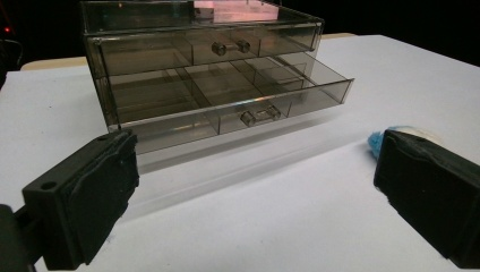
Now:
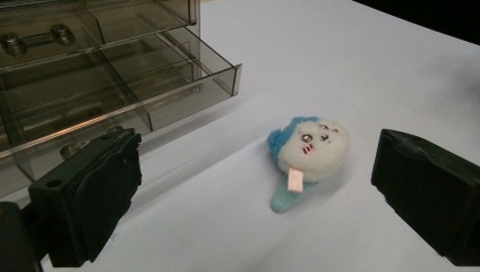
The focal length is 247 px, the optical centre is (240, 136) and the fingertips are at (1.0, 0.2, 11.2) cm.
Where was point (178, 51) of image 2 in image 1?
[290, 71]
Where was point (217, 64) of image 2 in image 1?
[330, 77]
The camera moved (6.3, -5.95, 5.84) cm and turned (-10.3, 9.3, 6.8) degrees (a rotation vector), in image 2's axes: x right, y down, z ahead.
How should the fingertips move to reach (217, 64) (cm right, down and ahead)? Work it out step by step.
Match in image 1: (330, 77)
Lens distortion: small
Without the rotation = (330, 77) rotated by (10.3, -9.3, -6.8) degrees = (281, 23)
Shift in x = 281 - 217 = 64 px
Pixels from centre = 281 - 240 = 41 px
Depth = (focal length * move right - pixels from centre * move ahead) / shift = (247 * 6.3 - 41 * 5.84) / 64 = (1556.1 - 239.44) / 64 = 1316.66 / 64 = 20.6 cm
Right of the camera = (x - centre x) * depth / focal length = (217 - 240) * 20.6 / 247 = -1.9 cm
Down from the camera = (y - centre y) * depth / focal length = (64 - 136) * 20.6 / 247 = -6.0 cm
Offset = (right, down, depth) - fingertips = (-1.9, -6.0, 20.6) - (1.0, 0.2, 11.2) = (-2.9, -6.2, 9.4) cm
Between the fingers? no
